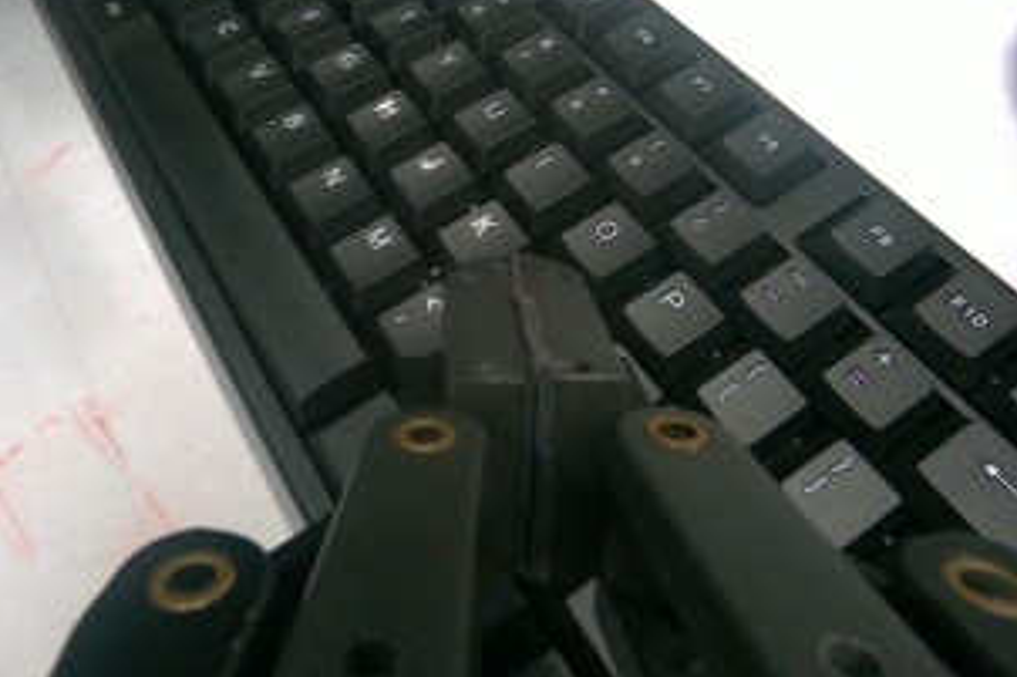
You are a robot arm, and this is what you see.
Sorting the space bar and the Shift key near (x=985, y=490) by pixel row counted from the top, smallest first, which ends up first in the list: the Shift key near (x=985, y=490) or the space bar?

the space bar

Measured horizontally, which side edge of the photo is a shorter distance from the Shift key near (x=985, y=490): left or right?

right

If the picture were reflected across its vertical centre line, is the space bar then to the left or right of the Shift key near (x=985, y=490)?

right

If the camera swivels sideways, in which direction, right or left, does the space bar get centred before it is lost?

left

